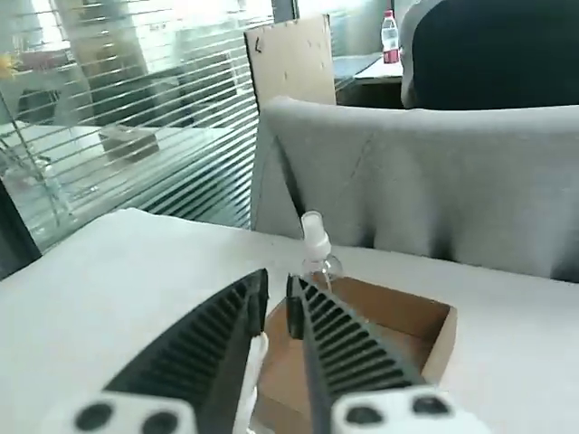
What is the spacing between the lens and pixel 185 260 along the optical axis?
0.590 metres

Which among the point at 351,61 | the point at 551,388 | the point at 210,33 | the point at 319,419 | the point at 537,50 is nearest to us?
the point at 319,419

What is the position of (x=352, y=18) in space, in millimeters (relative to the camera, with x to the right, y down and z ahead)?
(196, -718, 1479)

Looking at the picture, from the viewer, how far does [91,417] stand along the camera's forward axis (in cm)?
7.0

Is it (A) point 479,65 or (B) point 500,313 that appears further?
(A) point 479,65

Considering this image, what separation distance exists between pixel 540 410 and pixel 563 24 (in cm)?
53.9

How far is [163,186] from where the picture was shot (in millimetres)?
942

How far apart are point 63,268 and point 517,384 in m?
0.605

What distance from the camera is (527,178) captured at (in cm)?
37.4

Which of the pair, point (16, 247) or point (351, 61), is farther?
point (351, 61)

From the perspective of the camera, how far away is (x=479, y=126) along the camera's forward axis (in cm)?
36.6

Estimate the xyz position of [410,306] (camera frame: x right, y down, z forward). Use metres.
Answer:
(0.107, 0.085, 0.390)

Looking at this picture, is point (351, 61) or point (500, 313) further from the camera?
point (351, 61)

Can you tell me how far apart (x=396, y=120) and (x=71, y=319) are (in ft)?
1.486

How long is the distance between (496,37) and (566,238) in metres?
0.378

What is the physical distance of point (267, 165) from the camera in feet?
1.803

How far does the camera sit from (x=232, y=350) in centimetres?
10.0

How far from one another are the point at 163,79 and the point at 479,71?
63.3 centimetres

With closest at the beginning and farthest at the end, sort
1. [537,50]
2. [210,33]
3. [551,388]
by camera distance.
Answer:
[551,388] < [537,50] < [210,33]

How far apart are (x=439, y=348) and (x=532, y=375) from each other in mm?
95

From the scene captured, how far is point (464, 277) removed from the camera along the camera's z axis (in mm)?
469

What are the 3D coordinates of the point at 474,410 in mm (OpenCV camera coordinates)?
(143, 157, 332)

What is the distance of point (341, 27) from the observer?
1.426 m
